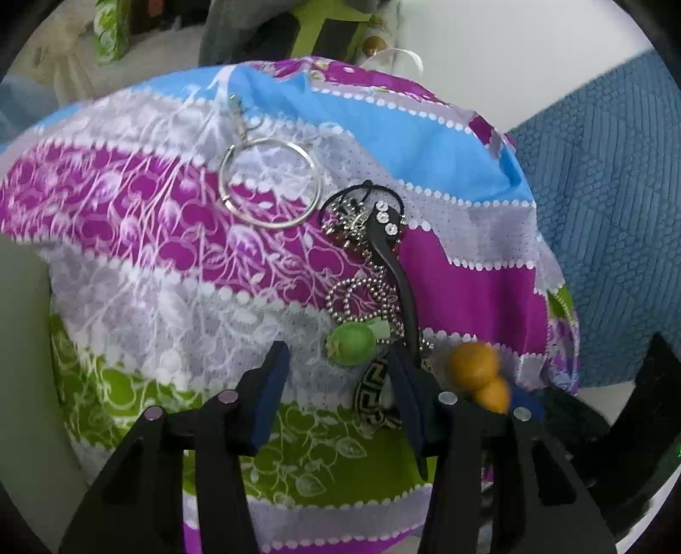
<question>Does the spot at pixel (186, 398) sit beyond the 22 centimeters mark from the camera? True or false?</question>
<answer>False.</answer>
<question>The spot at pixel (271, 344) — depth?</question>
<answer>Around 12.2 centimeters.</answer>
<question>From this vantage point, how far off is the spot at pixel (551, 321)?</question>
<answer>Around 20.9 centimeters.</answer>
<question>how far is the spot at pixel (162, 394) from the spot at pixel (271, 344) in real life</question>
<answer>Around 5.9 centimeters.</answer>
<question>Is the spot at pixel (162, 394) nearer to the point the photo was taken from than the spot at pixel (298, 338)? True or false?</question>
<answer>True.</answer>
